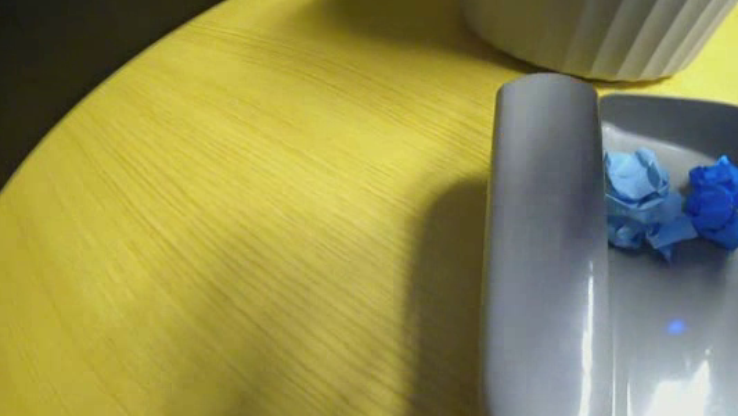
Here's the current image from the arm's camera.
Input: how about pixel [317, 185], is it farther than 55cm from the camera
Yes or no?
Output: no
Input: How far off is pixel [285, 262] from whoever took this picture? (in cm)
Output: Roughly 22.4cm from the viewpoint.
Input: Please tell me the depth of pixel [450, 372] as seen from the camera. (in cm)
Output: Close to 17.8cm.
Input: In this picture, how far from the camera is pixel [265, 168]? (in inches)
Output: Approximately 10.3in.
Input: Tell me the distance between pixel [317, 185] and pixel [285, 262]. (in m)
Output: 0.052m or so.
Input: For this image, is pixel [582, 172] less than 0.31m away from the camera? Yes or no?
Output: yes
